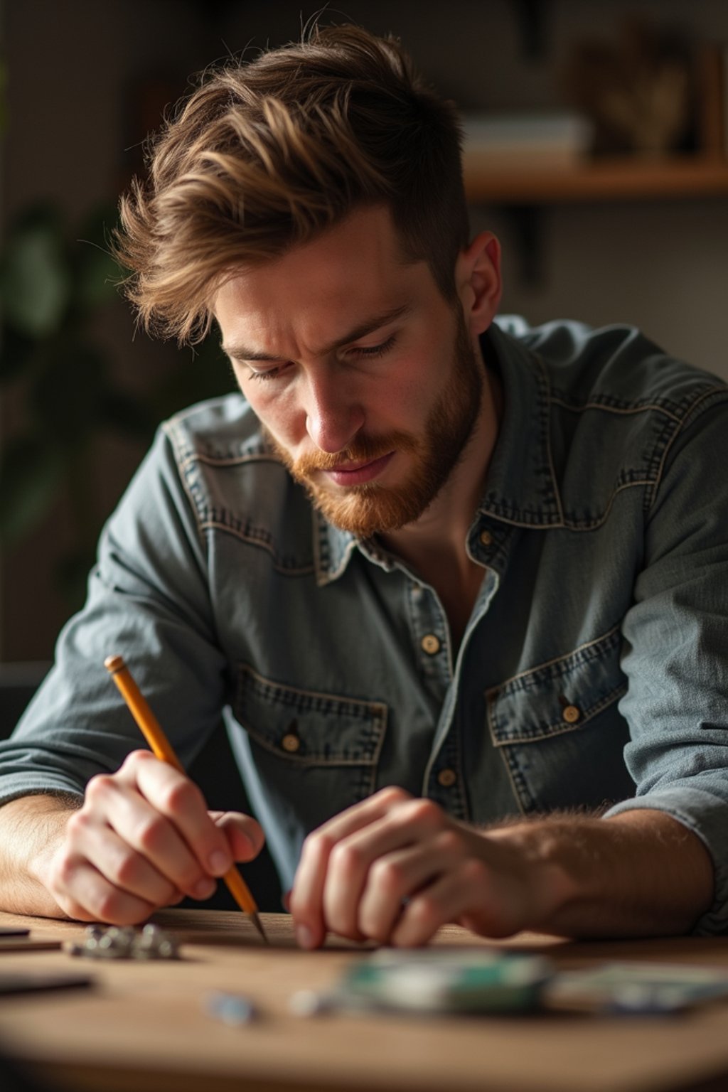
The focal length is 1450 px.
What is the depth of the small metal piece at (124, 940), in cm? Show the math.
Endpoints: (69, 949), (179, 949)
Actual size ≈ 7.0 cm
Apparent size = 179 − 69 = 110 px
Distance from the camera = focal length × actual size / apparent size = 1450 × 7.0 / 110 = 92.3 cm
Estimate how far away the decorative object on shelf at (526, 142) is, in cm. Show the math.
Endpoints: (462, 144), (591, 139)
Actual size ≈ 29.3 cm
Apparent size = √((591 − 462)² + (144 − 139)²) = 129 px
Distance from the camera = focal length × actual size / apparent size = 1450 × 29.3 / 129 = 329.3 cm
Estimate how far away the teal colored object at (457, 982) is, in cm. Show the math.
Endpoints: (338, 982), (548, 982)
Actual size ≈ 9.9 cm
Apparent size = 548 − 338 = 210 px
Distance from the camera = focal length × actual size / apparent size = 1450 × 9.9 / 210 = 68.4 cm
